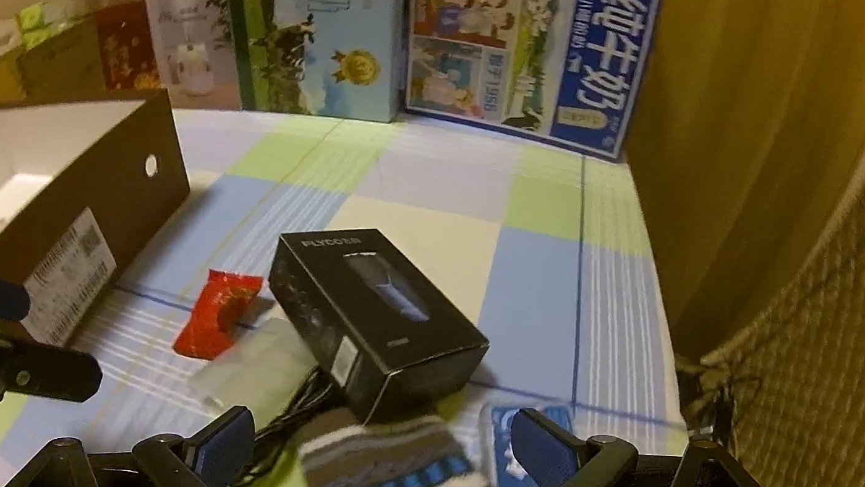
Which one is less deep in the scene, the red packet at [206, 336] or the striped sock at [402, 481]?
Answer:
striped sock
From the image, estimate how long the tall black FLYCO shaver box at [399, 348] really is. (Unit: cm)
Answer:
14.1
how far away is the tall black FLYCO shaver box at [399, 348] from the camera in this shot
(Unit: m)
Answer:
0.238
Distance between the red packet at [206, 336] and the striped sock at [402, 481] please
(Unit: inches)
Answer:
6.5
